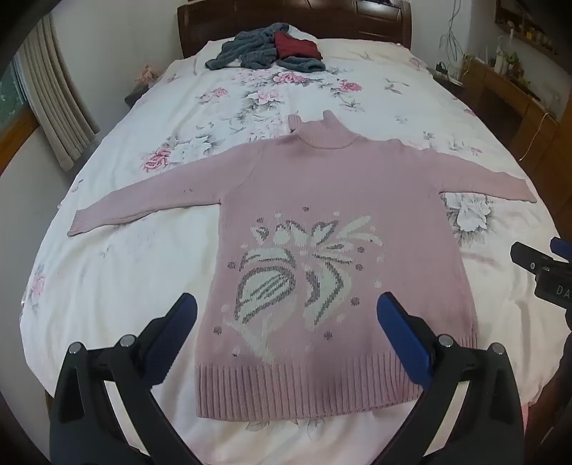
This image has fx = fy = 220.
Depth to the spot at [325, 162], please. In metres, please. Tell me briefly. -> From the lens, the spot at [325, 162] is about 0.458 metres away.
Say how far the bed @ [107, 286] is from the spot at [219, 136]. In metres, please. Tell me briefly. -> Measured point to point, the bed @ [107, 286] and the spot at [219, 136] are 0.467 metres apart.
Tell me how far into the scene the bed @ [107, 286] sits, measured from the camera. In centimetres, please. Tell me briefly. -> The camera sees the bed @ [107, 286] at a depth of 30.2 centimetres.
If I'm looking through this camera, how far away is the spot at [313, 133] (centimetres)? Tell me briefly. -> Seen from the camera, the spot at [313, 133] lies at a depth of 52.3 centimetres.
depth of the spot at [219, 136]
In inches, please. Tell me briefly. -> The z-distance from the camera to the spot at [219, 136] is 21.4 inches.
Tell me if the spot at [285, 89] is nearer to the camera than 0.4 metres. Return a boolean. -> false
